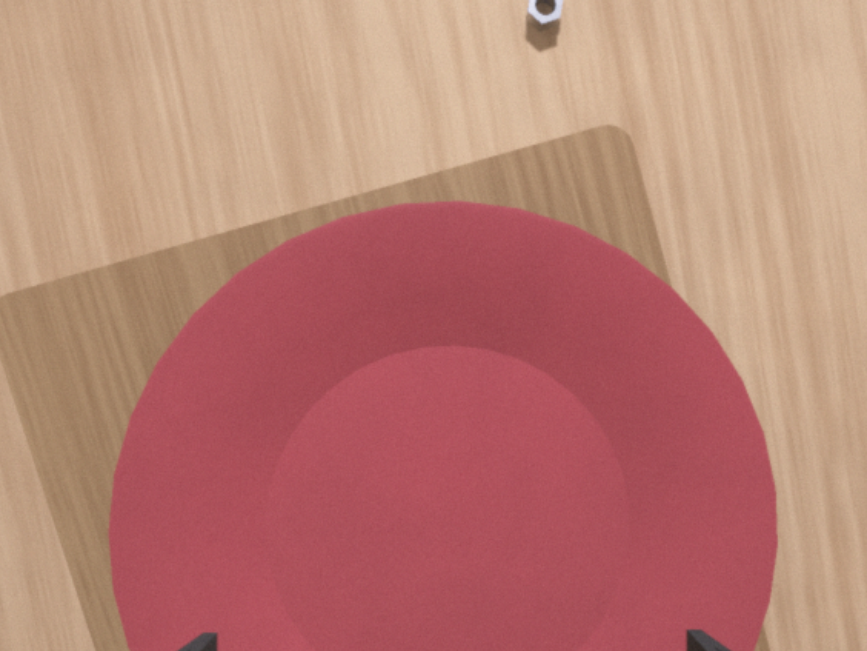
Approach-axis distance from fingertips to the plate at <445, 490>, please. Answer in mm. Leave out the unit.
120
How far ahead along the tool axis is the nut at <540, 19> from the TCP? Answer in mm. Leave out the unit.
118
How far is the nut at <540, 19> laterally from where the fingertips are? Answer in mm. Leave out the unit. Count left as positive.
-34
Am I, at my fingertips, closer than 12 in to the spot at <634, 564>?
yep
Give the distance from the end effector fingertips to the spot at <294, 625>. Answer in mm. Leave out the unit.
144
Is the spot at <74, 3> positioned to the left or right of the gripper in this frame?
left
